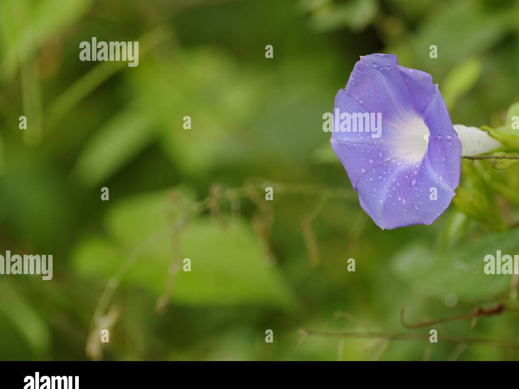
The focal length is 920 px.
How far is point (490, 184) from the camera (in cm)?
31.5
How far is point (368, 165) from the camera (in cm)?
30.5
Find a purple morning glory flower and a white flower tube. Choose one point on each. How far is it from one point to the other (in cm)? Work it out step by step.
Purple morning glory flower: at (399, 142), depth: about 31.2 cm
White flower tube: at (475, 141), depth: about 29.3 cm
Gap in the image plane: about 2.3 cm
Depth gap = 31.2 - 29.3 = 1.9 cm
Total distance = sqrt(gap in the image plane^2 + depth gap^2) = sqrt(2.3^2 + 1.9^2) = 3.0 cm
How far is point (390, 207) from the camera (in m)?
0.291
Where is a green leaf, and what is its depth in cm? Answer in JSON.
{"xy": [457, 267], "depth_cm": 33.9}
